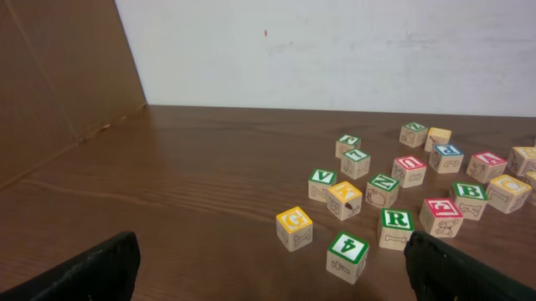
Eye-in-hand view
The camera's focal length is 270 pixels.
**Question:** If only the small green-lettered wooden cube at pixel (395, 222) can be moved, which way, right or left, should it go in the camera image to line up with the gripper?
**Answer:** Left

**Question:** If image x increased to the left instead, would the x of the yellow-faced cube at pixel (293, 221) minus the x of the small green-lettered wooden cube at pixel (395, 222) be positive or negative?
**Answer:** Positive

